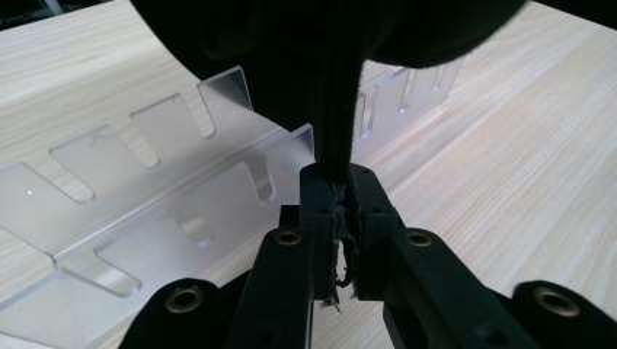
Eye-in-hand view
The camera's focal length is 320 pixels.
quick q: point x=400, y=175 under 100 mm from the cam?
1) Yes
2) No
2)
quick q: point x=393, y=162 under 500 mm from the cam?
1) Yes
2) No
1)
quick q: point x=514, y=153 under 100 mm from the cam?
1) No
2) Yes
1)
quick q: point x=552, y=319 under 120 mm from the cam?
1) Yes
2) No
1)
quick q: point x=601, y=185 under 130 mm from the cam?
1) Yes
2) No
2)
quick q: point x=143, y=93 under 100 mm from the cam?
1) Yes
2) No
2)
